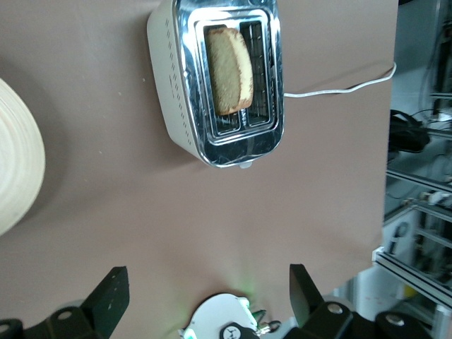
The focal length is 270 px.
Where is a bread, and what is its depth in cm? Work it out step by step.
Pixel: (230, 70)
Opposite edges: (224, 27), (236, 111)
Apparent size = sqrt((236 - 224)^2 + (111 - 27)^2) = 85 px
True size: about 10.1 cm
Depth = focal length * true size / apparent size = 270 * 10.1 / 85 = 32.1 cm
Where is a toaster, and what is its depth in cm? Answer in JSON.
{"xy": [177, 85], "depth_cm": 36.8}
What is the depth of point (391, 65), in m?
0.76
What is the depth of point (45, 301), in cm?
51.2
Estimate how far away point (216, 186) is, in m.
0.61
